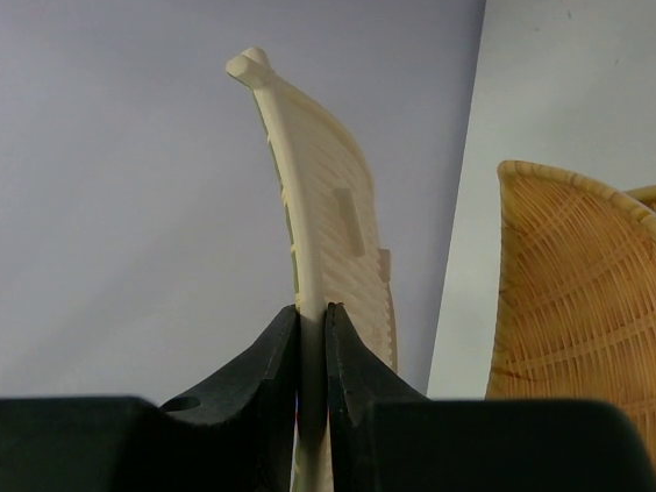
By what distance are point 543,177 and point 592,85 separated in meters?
0.164

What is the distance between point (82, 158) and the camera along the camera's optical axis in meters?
0.567

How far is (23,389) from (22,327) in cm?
8.4

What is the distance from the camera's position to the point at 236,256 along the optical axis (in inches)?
23.89

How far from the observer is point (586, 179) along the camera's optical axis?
0.241m

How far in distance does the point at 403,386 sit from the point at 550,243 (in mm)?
241

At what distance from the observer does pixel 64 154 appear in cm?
56.4

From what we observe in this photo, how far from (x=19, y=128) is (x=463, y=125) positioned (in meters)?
0.561

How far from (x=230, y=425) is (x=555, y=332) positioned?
288mm

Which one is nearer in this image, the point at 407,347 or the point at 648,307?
the point at 648,307

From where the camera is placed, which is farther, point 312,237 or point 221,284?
point 221,284

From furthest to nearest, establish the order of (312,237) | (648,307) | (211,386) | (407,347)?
(407,347)
(648,307)
(312,237)
(211,386)

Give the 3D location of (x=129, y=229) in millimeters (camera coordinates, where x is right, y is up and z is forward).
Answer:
(-253, 21, 585)

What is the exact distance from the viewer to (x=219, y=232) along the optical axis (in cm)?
60.0

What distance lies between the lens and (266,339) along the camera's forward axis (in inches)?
4.43

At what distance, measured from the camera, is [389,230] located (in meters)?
0.628

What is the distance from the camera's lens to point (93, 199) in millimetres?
575

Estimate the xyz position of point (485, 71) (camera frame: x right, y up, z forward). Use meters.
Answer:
(0.198, 0.219, 0.578)

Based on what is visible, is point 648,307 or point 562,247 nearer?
point 648,307

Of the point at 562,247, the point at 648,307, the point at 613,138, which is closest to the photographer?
the point at 648,307

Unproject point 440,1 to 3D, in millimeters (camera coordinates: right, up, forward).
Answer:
(146, 317, 599)

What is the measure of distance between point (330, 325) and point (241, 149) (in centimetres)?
50.1

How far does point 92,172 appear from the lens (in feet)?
1.873
